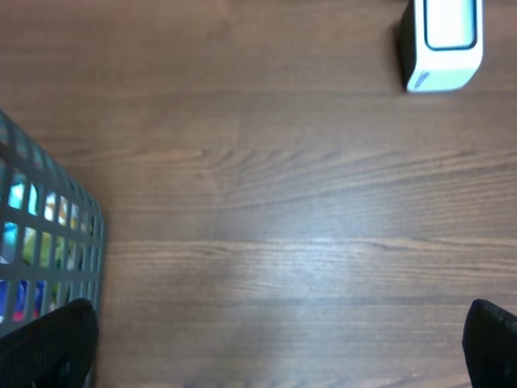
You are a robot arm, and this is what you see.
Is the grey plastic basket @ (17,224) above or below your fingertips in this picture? The grey plastic basket @ (17,224) appears above the fingertips in the picture.
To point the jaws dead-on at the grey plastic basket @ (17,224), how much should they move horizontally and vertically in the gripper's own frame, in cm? Shift 17.3 cm to the left and 4.9 cm down.
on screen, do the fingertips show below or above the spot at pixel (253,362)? The fingertips appear above the spot at pixel (253,362) in the photo.
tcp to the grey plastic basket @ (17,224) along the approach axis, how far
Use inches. 5.1 in ahead.
